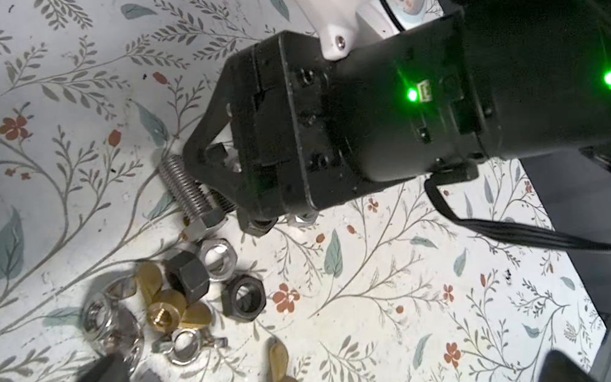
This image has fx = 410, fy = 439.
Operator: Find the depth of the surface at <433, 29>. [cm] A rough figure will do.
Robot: 15 cm
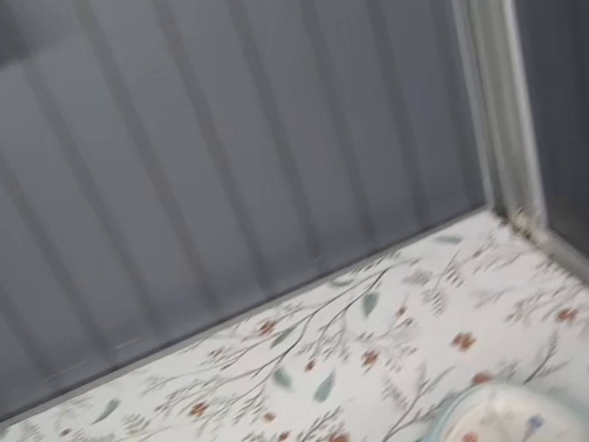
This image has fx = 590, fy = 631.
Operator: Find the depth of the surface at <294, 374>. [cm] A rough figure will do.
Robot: 47 cm
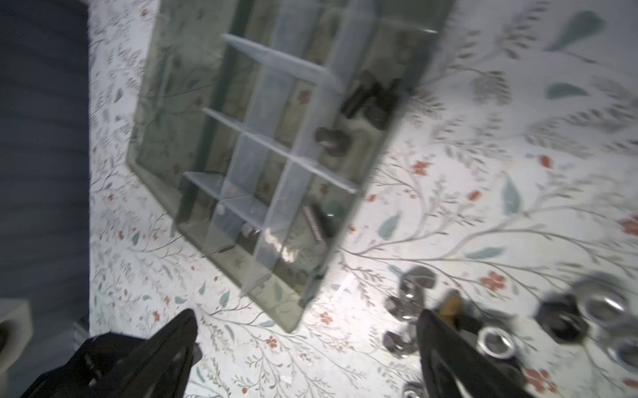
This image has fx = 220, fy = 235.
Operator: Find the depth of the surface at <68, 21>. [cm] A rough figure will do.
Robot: 48 cm
